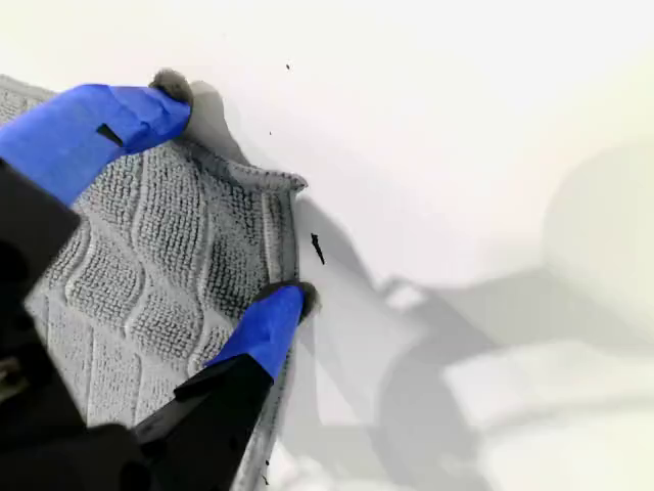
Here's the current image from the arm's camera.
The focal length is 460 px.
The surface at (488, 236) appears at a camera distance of 12 cm.
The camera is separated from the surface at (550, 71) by 10 cm.
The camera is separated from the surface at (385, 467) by 16 cm.
